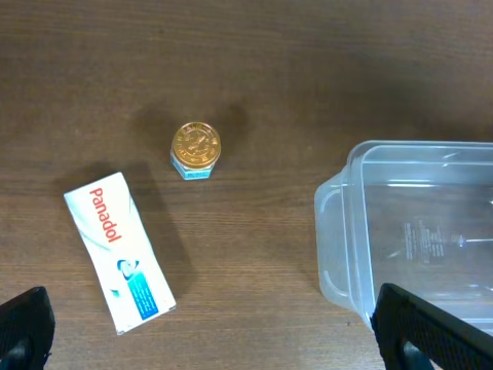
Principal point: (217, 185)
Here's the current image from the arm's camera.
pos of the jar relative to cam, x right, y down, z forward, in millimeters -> (-17, -29, 271)
